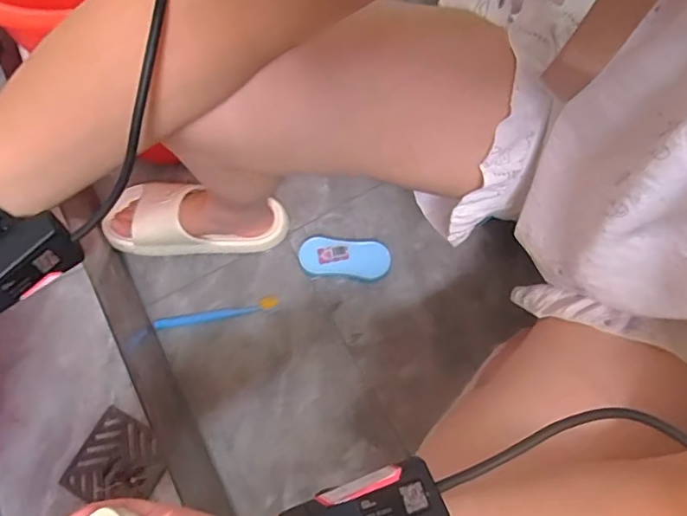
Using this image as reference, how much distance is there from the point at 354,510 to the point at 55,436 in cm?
44.8

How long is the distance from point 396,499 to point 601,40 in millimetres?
251

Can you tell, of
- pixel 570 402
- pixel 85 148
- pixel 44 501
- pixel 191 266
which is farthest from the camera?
pixel 191 266

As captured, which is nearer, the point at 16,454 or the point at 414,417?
the point at 16,454

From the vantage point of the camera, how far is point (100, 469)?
21.05 inches

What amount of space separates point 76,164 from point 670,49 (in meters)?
0.314

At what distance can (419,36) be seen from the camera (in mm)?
337

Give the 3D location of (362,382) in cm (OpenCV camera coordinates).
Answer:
(2.7, 17.3, 74.5)

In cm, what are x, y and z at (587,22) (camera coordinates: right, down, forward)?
(12.7, -12.2, 27.8)

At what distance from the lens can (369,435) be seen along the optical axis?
71.6 cm

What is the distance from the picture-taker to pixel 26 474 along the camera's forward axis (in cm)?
53.2

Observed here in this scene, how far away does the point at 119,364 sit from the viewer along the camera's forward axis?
22.46 inches

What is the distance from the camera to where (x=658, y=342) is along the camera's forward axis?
14.77 inches

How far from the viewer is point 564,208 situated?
40.2cm

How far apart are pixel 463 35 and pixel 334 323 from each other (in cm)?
49.2

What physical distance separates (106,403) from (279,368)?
24.7 centimetres

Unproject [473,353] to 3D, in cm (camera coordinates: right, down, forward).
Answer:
(18.0, 13.2, 74.0)

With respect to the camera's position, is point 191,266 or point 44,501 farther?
point 191,266

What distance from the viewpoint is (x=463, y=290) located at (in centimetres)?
76.3

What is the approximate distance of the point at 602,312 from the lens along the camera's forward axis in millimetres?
411

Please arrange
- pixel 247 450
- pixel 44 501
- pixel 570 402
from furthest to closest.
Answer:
pixel 247 450
pixel 44 501
pixel 570 402

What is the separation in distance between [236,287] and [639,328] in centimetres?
54.6
